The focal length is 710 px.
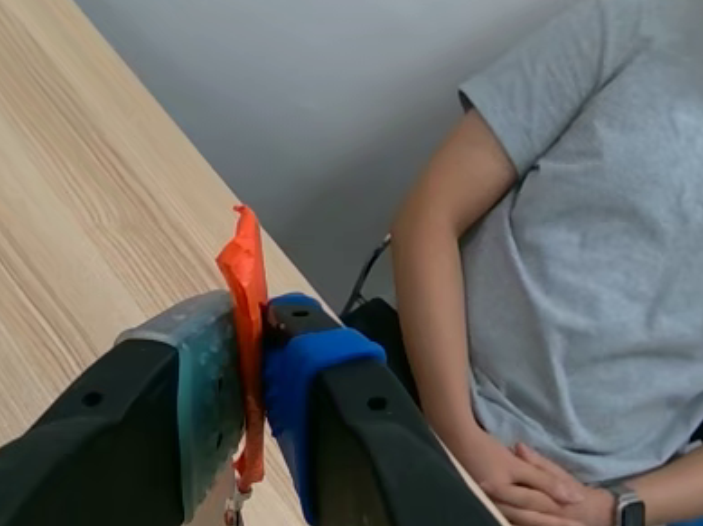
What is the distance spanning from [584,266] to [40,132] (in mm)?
558

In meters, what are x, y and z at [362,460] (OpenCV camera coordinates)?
(0.001, 0.023, 0.080)

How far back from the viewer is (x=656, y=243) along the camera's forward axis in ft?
2.516

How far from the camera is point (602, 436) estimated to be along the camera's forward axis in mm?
790

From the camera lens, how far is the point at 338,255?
1193mm

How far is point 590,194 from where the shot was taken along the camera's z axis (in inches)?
30.78

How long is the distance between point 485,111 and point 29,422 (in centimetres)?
61.4

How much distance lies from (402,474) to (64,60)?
2.142 ft

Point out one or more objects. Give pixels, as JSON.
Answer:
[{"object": "orange tag", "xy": [241, 264]}]

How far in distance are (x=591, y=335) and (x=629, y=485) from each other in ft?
0.604

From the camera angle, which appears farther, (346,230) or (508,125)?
(346,230)

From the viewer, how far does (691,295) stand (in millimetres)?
769

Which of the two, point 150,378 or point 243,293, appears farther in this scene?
point 243,293

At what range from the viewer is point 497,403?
77.7cm

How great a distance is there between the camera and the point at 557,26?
0.835 metres

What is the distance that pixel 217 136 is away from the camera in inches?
39.86

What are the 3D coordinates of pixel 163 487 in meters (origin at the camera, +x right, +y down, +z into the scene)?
(-0.027, 0.032, 0.098)

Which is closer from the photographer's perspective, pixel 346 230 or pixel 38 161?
pixel 38 161
